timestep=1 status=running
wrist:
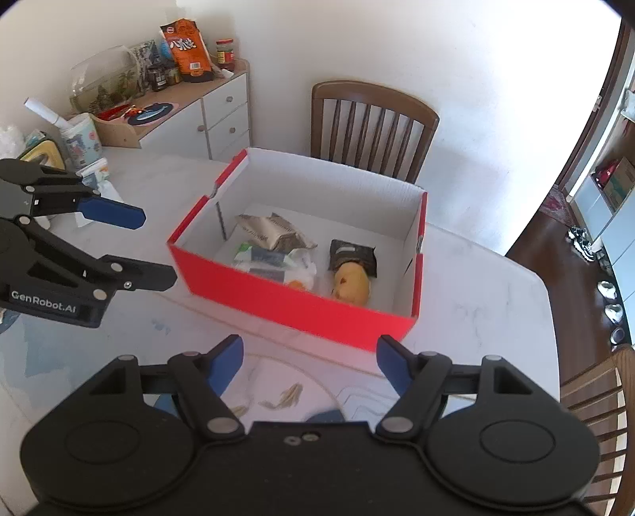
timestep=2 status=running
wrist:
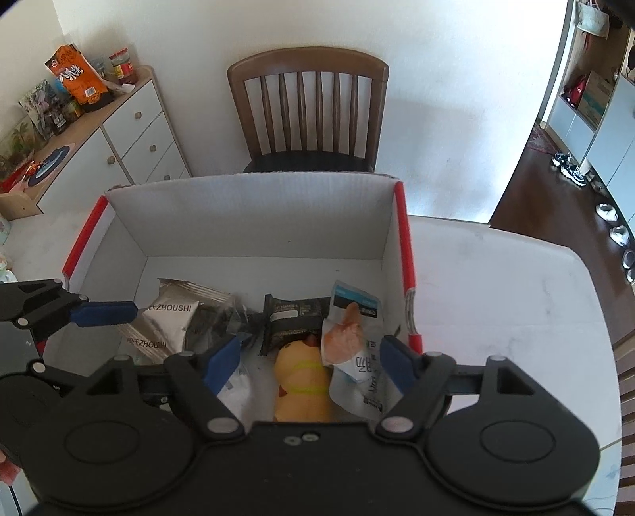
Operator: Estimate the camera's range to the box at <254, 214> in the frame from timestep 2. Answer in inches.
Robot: 10.0
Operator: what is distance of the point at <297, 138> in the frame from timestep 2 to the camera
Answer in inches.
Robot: 35.8
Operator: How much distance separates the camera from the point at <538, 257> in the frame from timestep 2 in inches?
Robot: 11.4
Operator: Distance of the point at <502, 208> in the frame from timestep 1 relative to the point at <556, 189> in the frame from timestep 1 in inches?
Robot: 77.1
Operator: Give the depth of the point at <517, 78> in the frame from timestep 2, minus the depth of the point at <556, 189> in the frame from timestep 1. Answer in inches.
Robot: -57.8
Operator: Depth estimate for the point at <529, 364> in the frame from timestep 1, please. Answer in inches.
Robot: 13.7
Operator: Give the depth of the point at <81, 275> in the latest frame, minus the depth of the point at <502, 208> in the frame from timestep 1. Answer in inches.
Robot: -33.2
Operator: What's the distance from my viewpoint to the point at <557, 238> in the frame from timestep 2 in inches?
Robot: 49.6
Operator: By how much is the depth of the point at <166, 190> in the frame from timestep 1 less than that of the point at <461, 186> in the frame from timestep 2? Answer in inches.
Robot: 20.3
